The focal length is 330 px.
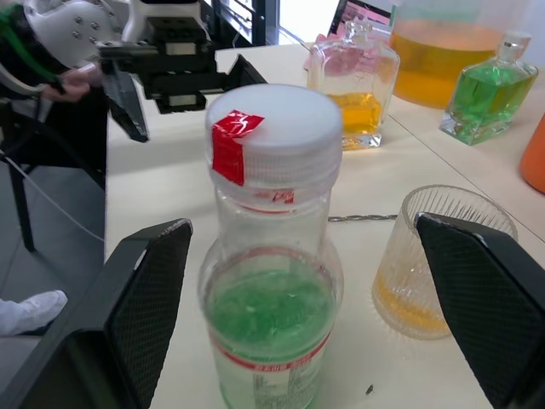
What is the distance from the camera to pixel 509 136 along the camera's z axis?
0.462 m

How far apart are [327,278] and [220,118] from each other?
8.2 centimetres

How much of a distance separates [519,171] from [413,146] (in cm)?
12.5

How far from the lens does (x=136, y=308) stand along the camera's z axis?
64mm

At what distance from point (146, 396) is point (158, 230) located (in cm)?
3.7

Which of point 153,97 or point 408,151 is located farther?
point 408,151

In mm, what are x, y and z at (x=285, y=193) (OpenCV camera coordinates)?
(3, -2, 89)

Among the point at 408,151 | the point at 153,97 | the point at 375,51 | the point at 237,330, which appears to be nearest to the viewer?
the point at 237,330

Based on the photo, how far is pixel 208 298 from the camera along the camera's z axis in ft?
0.447

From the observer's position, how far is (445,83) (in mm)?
490

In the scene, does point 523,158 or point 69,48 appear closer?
point 69,48

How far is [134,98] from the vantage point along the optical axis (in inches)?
8.03

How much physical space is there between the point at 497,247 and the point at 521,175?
1.343 feet

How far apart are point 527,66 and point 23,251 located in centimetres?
151.9

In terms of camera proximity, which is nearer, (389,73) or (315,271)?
(315,271)

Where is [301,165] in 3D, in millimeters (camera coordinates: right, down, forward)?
(7, -9, 84)

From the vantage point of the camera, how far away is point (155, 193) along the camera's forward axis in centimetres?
35.5

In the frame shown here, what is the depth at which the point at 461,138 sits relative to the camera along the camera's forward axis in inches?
17.58

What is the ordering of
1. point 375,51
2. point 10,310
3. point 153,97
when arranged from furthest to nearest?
point 10,310 → point 375,51 → point 153,97

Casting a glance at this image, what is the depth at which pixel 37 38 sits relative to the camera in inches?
10.70

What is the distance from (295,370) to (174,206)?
235 millimetres

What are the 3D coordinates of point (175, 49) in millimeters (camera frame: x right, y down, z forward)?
(-66, -102, 227)

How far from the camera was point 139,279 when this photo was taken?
0.211ft
